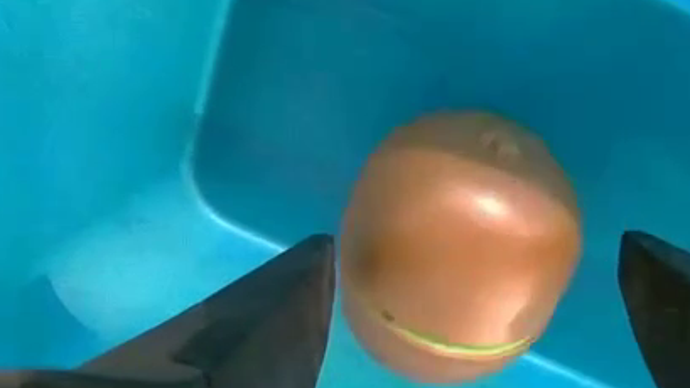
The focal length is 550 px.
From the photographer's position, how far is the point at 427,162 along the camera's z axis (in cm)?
9.6

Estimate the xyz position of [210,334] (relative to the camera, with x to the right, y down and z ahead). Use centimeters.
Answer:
(-1.6, 1.7, 7.0)

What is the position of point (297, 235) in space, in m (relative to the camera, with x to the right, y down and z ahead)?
(-0.013, 0.012, 0.166)

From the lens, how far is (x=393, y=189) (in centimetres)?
9.8

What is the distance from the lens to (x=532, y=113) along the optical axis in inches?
5.09

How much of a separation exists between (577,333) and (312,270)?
0.104 m

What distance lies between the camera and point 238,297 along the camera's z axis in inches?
3.17

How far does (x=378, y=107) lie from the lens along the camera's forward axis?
13.9cm

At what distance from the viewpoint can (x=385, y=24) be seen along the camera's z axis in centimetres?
12.8

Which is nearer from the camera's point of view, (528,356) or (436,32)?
(436,32)

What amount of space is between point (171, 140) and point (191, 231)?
0.089ft

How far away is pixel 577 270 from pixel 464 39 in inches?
2.86

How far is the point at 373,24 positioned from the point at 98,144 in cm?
6.5

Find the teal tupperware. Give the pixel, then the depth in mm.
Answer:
(102,58), 111 mm

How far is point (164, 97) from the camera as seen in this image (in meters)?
0.140

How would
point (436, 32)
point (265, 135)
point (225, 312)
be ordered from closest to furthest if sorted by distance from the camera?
point (225, 312), point (436, 32), point (265, 135)

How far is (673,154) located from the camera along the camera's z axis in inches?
4.88

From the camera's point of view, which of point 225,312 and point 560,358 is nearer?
point 225,312
